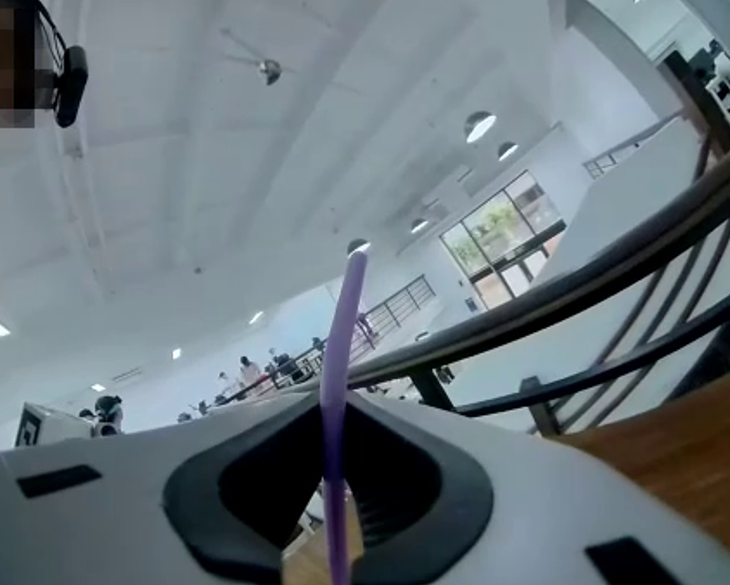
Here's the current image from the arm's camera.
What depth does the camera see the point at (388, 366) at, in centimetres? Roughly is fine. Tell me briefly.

The estimated depth of the point at (388, 366) from the camera is 82 cm.

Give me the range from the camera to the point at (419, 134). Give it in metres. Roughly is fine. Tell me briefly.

Looking through the camera, the point at (419, 134) is about 4.68 m away.

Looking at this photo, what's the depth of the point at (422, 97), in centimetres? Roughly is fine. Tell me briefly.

The point at (422, 97) is at a depth of 381 cm.

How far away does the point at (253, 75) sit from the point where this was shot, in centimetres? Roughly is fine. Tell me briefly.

From the lens, the point at (253, 75) is about 206 cm away.

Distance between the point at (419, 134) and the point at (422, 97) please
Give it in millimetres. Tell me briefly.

The point at (422, 97) lies at a distance from the point at (419, 134) of about 889 mm.

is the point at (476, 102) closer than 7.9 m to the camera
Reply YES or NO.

YES

